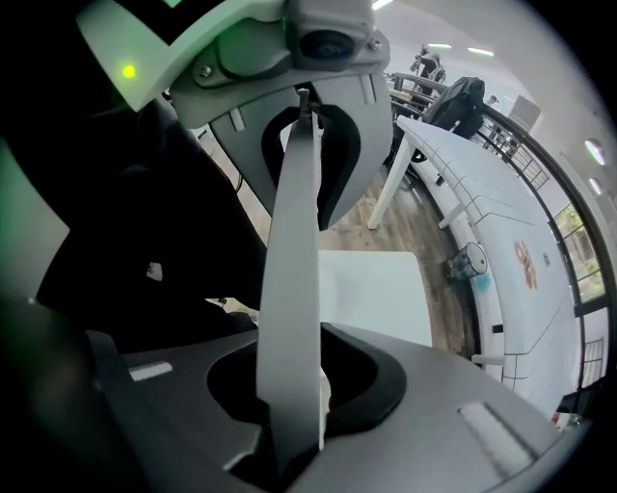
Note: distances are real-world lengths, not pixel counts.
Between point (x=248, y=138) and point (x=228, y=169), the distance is 76.0 inches.
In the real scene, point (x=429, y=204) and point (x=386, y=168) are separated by 23.7 inches, point to point.
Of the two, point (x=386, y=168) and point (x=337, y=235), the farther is point (x=386, y=168).
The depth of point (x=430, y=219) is 41.6 inches.
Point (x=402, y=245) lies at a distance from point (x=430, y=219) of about 18.3 inches.
